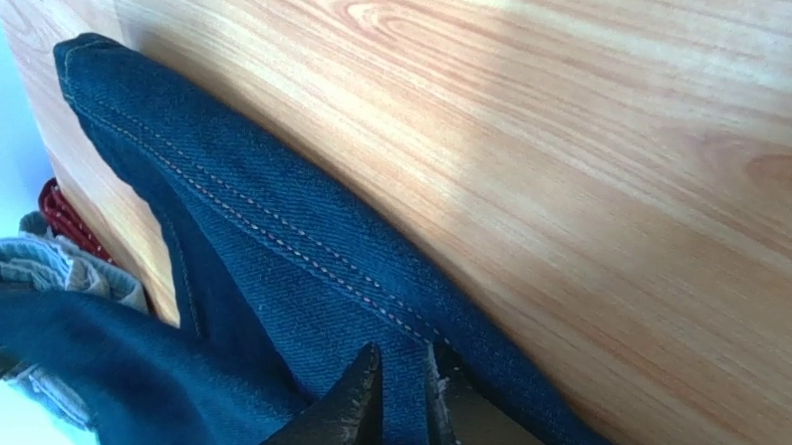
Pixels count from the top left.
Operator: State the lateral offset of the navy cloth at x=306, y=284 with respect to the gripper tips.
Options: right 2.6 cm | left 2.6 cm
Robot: left 2.6 cm
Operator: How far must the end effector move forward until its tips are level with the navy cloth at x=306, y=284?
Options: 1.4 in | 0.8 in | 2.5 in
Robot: 0.8 in
